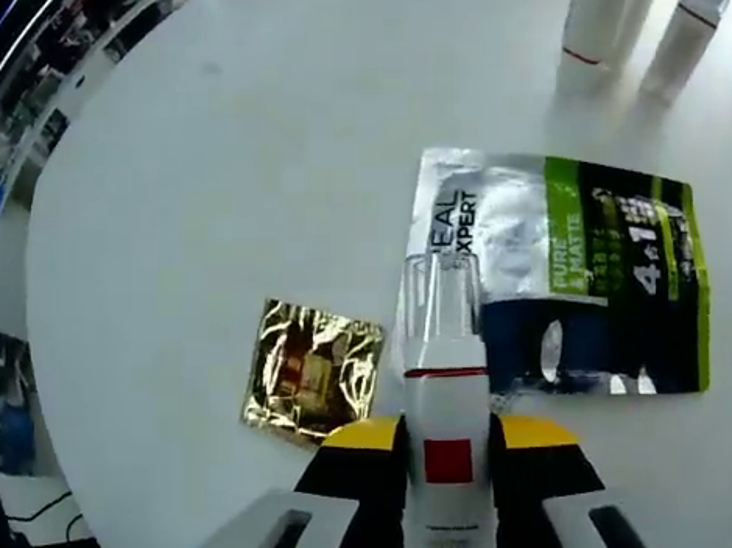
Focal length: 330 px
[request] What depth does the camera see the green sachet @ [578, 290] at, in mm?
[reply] About 117 mm.
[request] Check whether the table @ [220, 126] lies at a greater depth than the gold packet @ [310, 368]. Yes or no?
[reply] Yes.
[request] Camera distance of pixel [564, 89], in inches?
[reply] It's 6.1 in away.
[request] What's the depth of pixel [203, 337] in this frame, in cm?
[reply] About 16.4 cm.
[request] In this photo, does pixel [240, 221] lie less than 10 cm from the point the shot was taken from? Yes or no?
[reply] No.
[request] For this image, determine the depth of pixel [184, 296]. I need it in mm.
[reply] It's about 176 mm away.
